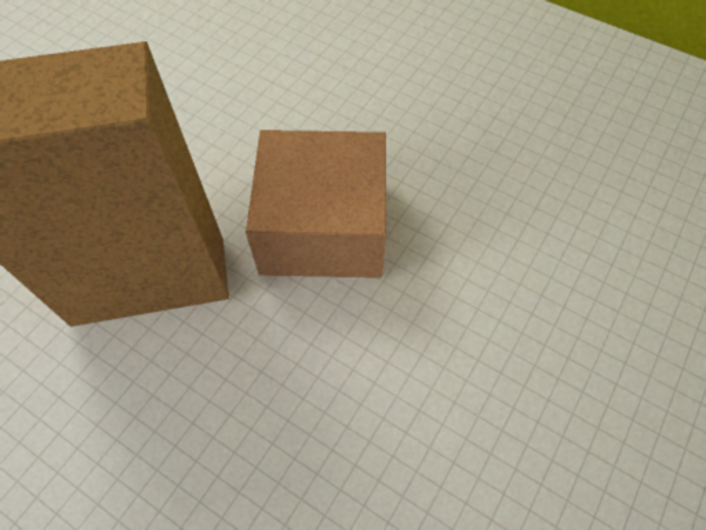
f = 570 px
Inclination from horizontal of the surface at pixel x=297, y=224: 1 deg
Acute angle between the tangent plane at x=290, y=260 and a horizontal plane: 90 deg
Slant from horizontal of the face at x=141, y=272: 90 deg
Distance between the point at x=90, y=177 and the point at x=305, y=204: 10.5 cm
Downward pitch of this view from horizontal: 61 deg
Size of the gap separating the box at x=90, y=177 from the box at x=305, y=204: 1.7 cm
